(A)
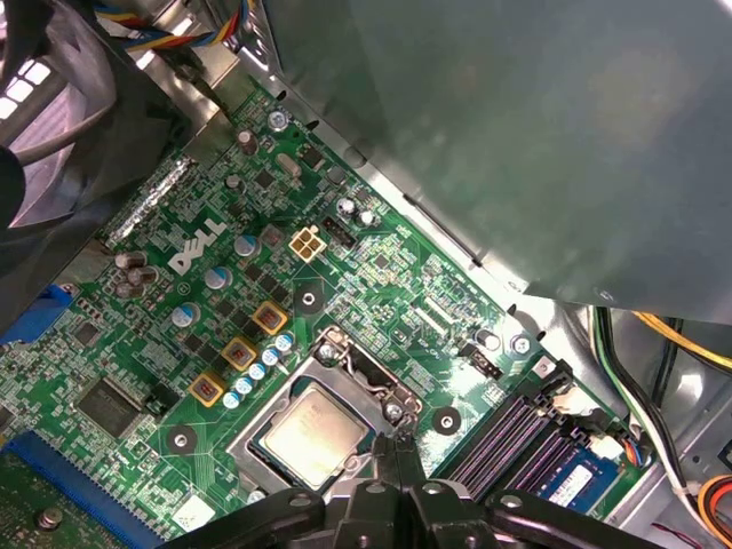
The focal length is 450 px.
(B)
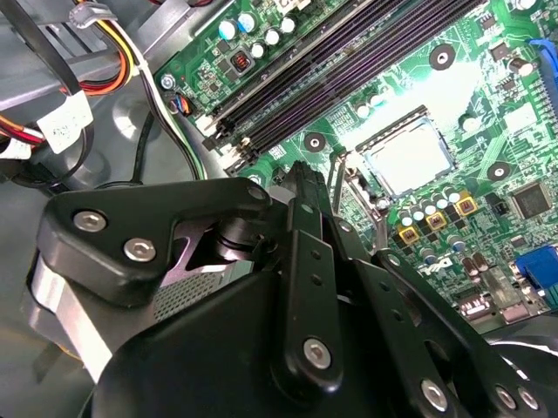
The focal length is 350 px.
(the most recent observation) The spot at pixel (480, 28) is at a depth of 6.3 in.
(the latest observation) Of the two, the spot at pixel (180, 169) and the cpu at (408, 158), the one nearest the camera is the cpu at (408, 158).
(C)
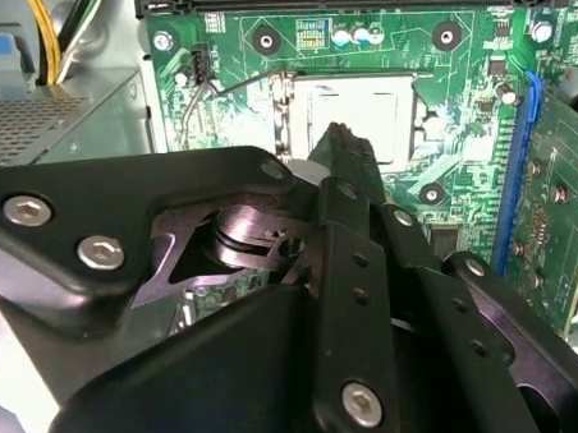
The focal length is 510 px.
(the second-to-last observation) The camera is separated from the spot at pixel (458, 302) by 9.7 in.
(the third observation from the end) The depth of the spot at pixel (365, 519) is 3.8 in.
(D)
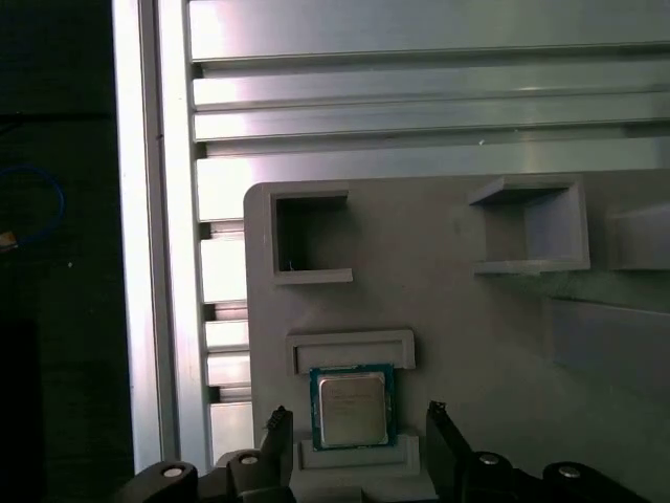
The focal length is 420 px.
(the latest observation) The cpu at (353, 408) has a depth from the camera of 7.1 in.
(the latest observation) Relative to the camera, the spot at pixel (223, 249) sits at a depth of 8.0 in.
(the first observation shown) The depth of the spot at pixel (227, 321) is 7.1 in.
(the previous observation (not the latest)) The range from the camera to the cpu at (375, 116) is 8.6 in.
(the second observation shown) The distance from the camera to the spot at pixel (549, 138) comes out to 7.2 in.
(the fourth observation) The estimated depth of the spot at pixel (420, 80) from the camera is 8.2 in.
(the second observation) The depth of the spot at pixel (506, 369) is 3.4 in.
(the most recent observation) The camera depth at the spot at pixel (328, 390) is 7.1 in.
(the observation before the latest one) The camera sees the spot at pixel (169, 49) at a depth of 8.4 in.
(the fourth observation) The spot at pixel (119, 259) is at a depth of 40.8 in.
